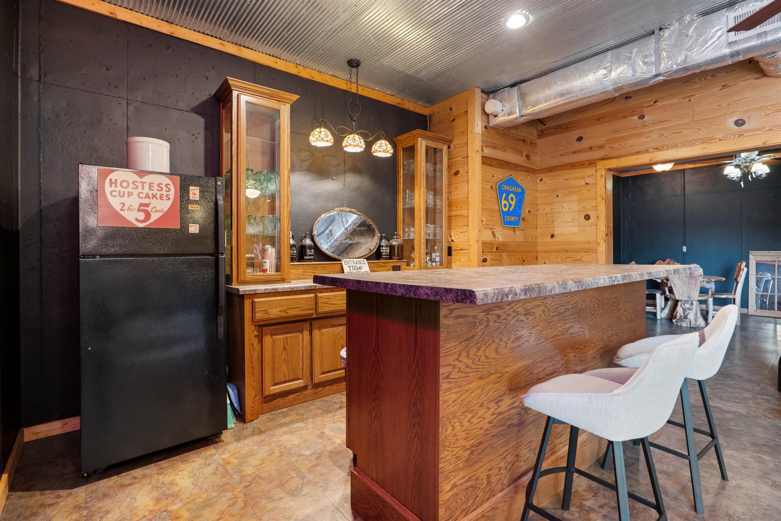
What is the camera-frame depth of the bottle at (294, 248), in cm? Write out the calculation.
Opposite edges: (291, 230), (292, 262)
Physical size across the view ~ 28.6 cm
Apparent size = sqrt((292 - 291)**2 + (262 - 230)**2) = 32 px
Focal length ~ 350 px
Distance from the camera = focal length * physical size / apparent size = 350 * 28.6 / 32 = 312.8 cm
